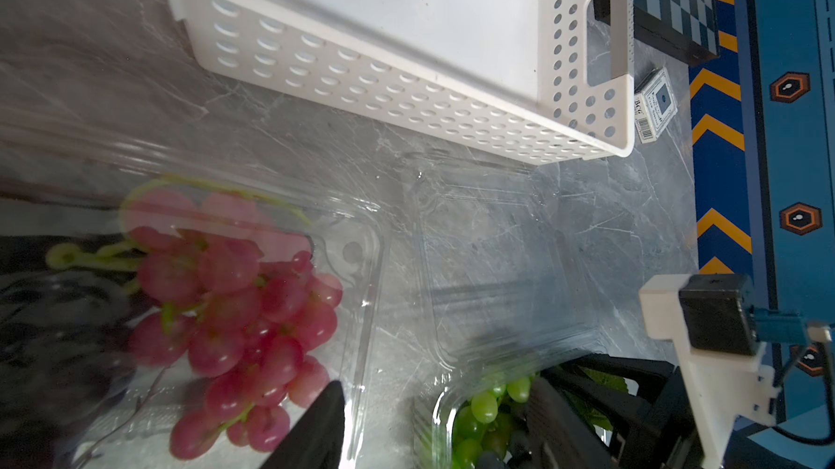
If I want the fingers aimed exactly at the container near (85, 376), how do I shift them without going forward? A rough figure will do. Left: 10 cm, up: 1 cm
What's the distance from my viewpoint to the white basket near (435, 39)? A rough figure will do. 25 cm
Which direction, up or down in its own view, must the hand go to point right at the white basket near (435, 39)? Up
